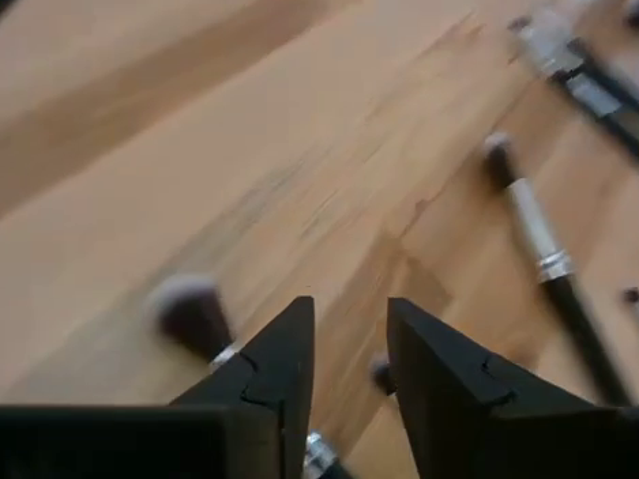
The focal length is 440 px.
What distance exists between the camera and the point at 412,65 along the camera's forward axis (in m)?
0.228

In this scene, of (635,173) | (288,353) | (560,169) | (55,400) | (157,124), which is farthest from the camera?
(635,173)

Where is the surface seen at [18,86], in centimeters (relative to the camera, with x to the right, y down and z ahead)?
(-10.8, -5.5, 15.6)

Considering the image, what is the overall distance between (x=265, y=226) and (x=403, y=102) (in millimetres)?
101

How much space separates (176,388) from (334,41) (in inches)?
6.83

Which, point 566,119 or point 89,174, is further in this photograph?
point 566,119

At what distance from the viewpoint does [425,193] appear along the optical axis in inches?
7.75

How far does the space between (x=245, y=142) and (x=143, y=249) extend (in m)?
0.060

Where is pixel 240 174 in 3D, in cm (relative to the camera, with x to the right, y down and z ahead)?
(-3.1, -2.5, 17.1)

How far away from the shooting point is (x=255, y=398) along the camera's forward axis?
0.196 ft

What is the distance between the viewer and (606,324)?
20.1 centimetres

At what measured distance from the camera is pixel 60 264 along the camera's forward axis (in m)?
0.137

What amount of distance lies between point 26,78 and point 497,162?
0.663ft

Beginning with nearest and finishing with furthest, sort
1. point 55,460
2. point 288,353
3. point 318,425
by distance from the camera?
point 55,460 < point 288,353 < point 318,425

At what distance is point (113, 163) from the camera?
0.156m

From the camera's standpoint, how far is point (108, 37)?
0.177 meters

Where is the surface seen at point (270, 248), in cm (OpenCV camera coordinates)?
(-1.8, 0.3, 16.3)

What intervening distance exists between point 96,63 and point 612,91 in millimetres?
292

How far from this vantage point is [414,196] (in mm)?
194

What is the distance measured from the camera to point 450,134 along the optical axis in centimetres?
21.7

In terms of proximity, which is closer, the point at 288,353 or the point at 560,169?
the point at 288,353

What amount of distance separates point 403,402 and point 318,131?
0.425 feet

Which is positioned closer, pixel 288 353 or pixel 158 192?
pixel 288 353
